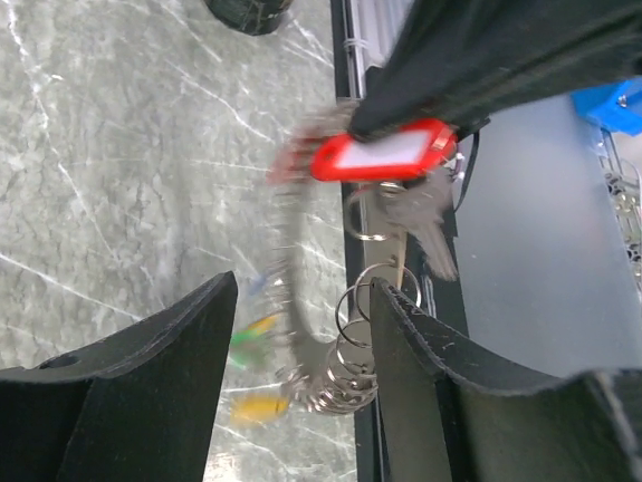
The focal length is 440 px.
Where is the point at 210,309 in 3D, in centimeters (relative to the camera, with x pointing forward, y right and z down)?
(12.0, -3.0, 1.9)

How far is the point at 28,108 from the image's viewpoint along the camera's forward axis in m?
0.351

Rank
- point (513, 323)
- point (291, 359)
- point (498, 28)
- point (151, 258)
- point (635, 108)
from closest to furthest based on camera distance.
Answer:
point (498, 28), point (291, 359), point (151, 258), point (513, 323), point (635, 108)

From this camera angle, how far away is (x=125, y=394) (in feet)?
0.228

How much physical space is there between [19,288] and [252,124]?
0.833ft

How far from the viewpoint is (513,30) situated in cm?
11.2

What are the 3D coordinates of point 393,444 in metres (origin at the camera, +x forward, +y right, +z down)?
(0.105, 0.017, 0.049)

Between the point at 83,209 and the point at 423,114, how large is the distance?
310 mm

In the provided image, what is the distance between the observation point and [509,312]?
1.748 ft

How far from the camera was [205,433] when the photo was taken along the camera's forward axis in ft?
0.394

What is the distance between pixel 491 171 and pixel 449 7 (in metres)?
0.508

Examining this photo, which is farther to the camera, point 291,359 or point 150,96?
point 150,96

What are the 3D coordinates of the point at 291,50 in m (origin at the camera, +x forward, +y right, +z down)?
(0.507, -0.034, -0.223)

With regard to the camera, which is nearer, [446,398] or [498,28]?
[446,398]

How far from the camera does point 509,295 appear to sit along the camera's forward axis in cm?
54.3

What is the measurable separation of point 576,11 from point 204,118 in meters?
0.368

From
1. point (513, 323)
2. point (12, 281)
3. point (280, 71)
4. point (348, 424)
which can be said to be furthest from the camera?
point (513, 323)

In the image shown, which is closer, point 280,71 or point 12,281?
point 12,281

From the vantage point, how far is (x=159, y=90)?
16.15 inches

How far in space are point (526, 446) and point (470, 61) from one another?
4.08 inches

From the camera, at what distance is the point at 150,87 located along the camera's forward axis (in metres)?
0.407

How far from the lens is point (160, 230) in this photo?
0.370 metres

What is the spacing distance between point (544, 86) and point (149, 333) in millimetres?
122
